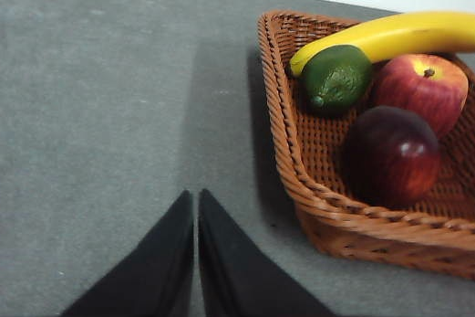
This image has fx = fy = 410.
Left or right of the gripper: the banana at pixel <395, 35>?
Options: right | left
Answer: right
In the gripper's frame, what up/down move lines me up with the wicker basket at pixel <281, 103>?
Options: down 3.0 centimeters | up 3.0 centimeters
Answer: down 3.0 centimeters
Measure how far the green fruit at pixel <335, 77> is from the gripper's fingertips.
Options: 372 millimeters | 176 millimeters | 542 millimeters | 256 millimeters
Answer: 256 millimeters
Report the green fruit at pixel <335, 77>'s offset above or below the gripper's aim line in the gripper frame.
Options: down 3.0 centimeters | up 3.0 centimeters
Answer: down 3.0 centimeters
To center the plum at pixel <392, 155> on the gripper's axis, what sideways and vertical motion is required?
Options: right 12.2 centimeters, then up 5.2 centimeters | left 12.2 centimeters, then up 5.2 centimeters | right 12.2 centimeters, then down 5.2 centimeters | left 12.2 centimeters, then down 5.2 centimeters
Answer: right 12.2 centimeters, then down 5.2 centimeters
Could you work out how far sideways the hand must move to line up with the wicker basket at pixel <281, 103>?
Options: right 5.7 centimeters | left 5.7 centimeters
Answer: right 5.7 centimeters
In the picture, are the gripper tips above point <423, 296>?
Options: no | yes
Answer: yes
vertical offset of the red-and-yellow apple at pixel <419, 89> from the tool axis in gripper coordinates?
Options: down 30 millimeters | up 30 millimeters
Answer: down 30 millimeters
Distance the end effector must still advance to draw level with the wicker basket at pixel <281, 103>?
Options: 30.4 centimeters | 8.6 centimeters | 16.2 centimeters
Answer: 16.2 centimeters
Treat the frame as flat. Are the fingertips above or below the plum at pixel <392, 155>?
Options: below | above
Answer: below
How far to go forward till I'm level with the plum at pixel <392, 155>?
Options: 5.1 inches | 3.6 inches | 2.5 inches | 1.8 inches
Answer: 5.1 inches
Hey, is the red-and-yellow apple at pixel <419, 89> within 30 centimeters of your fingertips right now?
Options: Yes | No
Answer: Yes
